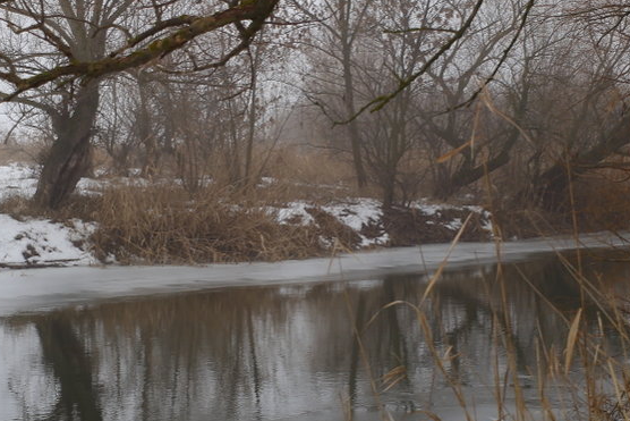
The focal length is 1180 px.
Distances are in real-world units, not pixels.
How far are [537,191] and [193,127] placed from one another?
472 cm

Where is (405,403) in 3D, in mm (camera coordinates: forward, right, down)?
(6321, 485, 1035)

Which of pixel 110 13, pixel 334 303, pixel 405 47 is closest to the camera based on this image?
pixel 334 303

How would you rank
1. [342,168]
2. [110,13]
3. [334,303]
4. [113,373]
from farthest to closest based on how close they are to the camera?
[342,168]
[110,13]
[334,303]
[113,373]

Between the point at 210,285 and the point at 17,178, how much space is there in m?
6.83

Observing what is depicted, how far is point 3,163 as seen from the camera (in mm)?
21358

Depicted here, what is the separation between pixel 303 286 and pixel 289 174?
5954mm

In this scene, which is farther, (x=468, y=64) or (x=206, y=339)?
(x=468, y=64)

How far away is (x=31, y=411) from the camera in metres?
6.25

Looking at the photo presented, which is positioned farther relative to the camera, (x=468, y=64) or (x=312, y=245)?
(x=468, y=64)

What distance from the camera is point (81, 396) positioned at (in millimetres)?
6643

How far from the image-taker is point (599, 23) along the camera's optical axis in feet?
15.9

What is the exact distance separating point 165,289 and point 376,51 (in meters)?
8.31

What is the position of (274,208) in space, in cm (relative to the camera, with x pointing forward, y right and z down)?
(1562, -53, -3)

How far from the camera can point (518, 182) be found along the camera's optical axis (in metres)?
16.1

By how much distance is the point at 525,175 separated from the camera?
16.8 m

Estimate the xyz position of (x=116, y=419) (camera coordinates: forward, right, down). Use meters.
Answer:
(6.11, -1.03, 1.08)

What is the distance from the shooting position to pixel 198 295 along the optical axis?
10.7 meters

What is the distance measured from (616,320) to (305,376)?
4.23 meters

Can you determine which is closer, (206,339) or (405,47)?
(206,339)

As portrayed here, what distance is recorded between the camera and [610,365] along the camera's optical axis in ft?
9.97

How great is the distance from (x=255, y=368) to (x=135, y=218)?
6.88 meters

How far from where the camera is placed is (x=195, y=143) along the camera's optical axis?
15029 mm
